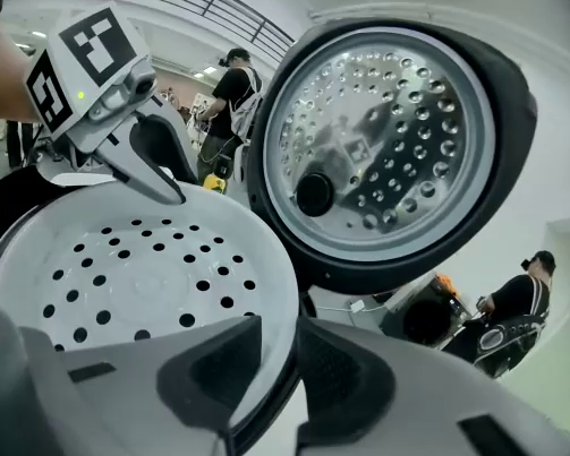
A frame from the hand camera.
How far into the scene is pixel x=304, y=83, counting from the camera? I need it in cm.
It's about 17.4 cm away.

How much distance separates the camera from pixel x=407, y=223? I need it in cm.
I'd estimate 11.6 cm.

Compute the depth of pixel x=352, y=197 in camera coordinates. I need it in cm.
The camera is 15.3 cm from pixel x=352, y=197.

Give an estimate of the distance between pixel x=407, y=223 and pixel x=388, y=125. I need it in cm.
8.7 cm

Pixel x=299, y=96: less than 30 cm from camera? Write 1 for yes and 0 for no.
1

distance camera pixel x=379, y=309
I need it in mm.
Somewhere near 1918 mm.

